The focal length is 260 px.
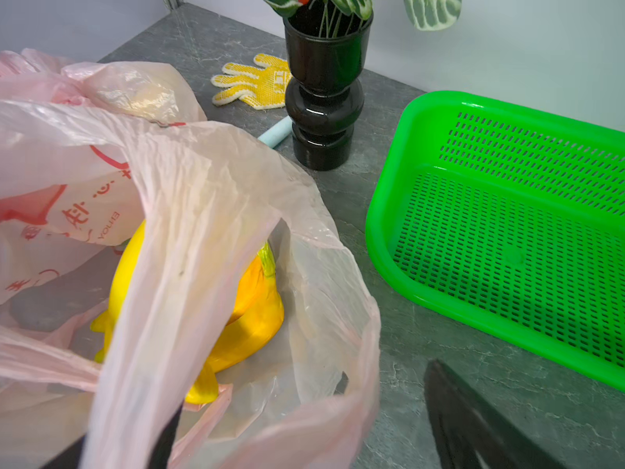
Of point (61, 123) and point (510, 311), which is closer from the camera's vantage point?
point (61, 123)

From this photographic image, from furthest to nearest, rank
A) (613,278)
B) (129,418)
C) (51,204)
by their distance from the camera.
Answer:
(613,278) > (51,204) > (129,418)

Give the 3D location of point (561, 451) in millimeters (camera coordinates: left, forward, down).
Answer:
(-241, 270, 196)

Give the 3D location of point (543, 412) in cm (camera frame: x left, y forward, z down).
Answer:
(-23.6, 28.3, 17.0)

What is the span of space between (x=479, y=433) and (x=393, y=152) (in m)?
0.269

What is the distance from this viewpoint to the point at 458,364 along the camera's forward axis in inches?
11.77

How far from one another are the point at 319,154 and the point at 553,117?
0.929ft

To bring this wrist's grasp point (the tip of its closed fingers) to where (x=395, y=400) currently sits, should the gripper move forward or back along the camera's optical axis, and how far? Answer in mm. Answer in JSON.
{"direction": "forward", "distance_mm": 186}

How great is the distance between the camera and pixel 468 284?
33.2 centimetres

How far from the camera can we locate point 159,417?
0.071 m

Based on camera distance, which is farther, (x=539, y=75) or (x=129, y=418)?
(x=539, y=75)

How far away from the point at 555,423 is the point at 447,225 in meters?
0.217

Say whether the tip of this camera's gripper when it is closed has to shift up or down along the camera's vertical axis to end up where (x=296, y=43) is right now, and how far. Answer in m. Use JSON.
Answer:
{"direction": "up", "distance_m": 0.224}

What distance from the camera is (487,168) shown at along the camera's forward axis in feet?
1.257

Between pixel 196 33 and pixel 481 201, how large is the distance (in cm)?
63.8

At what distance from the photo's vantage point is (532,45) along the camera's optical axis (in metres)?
0.391

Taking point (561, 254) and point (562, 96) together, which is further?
point (562, 96)

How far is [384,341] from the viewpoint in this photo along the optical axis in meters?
0.306

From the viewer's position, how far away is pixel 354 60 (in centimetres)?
27.0

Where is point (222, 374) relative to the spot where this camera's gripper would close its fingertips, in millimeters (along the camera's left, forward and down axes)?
(93, 183, 91)

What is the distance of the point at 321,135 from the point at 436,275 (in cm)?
22.4

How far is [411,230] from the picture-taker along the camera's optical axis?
36.2 cm

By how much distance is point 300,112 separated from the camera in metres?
0.324

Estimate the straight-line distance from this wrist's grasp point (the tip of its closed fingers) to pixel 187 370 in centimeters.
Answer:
4.0

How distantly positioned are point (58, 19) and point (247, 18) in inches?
14.30

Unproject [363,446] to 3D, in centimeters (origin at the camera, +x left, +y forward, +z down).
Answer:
(-4.9, 26.5, 19.4)

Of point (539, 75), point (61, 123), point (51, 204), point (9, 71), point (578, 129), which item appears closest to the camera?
point (61, 123)
